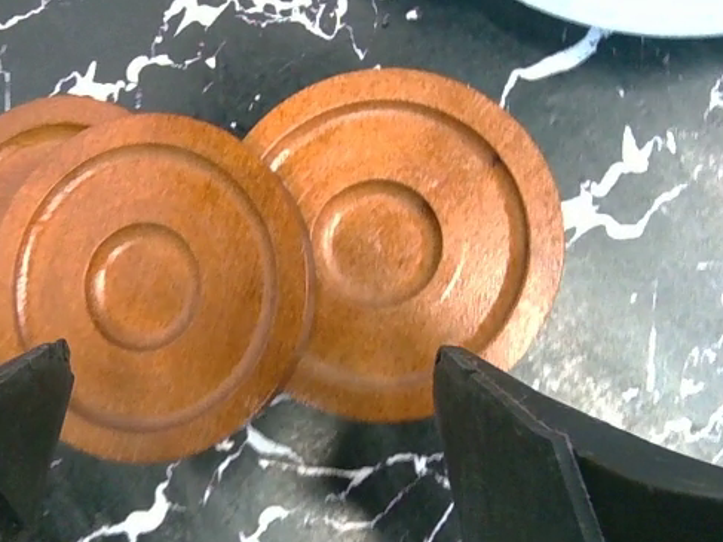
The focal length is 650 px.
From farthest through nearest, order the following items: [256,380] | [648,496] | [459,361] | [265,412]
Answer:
[265,412] → [256,380] → [459,361] → [648,496]

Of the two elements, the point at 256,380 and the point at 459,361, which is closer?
the point at 459,361

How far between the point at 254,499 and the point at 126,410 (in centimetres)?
5.1

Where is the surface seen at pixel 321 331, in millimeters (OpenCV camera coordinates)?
(-13, 19, 203)

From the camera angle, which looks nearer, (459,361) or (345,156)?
(459,361)

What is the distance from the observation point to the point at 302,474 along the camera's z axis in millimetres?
206

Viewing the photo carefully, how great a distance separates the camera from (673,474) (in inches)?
2.95

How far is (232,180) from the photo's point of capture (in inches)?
7.68

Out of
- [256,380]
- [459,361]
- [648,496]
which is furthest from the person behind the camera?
[256,380]

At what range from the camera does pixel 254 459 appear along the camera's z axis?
208 millimetres

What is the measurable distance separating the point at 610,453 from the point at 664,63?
162 mm

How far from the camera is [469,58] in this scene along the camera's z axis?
21.5 centimetres

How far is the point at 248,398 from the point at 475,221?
0.087m

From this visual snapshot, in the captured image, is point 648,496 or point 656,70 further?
point 656,70

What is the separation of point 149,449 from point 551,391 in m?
0.124

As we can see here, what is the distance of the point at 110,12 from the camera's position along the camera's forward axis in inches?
9.07

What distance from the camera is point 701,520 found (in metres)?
0.059

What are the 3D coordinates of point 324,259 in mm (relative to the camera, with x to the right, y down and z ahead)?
(-12, -4, 207)

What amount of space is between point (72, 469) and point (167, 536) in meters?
0.041

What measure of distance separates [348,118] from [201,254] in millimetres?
64

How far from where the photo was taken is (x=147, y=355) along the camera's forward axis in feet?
0.640

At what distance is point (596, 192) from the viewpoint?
207 millimetres

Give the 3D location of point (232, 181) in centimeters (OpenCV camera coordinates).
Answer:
(-4.0, -2.7, 19.5)
